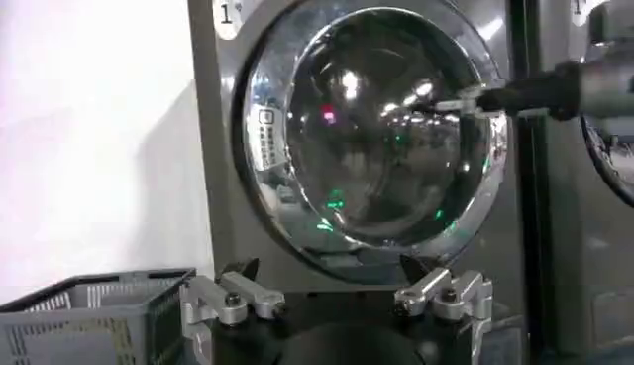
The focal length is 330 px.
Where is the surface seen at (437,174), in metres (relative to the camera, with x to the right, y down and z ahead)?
(0.232, -0.025, 0.635)

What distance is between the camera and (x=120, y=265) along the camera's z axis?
3.723 ft

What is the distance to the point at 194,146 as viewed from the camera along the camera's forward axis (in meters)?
1.221

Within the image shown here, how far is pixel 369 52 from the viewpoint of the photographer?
0.613 meters

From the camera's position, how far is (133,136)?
3.825 feet

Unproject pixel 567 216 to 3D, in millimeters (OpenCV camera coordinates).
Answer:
(530, 64, 689)

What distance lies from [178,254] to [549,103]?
116.4cm

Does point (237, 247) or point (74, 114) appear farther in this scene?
point (74, 114)

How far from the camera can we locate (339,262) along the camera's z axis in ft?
1.812

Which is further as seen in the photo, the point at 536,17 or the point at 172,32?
the point at 172,32

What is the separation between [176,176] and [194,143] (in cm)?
13.8

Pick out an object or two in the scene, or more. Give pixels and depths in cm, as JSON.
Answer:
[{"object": "dryer door", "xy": [375, 119], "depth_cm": 62.6}]

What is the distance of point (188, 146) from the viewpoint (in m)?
1.214

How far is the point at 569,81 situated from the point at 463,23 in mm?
288

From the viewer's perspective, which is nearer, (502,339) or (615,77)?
(615,77)

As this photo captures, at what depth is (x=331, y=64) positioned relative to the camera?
60.2 centimetres

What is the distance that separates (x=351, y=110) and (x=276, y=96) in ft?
0.494

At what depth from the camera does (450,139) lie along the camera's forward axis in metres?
0.635
